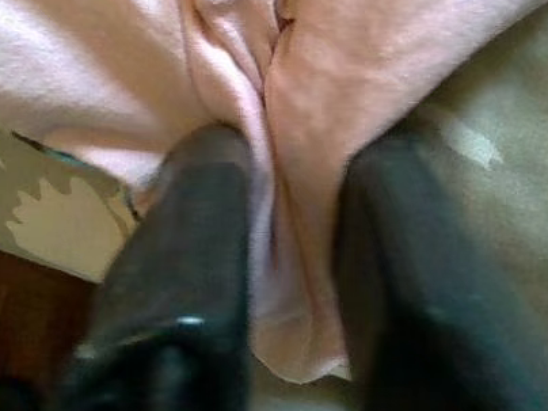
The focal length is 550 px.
Is the spot at (23, 328) out past 11 inches from the camera?
1. No
2. Yes
2

Depth to the spot at (364, 48), please.
1. 3.0 inches
2. 5.2 inches
3. 1.7 inches
1

The spot at (472, 145) — depth?
1. 1.6 inches
2. 3.4 inches
3. 0.7 inches
4. 0.3 inches
2

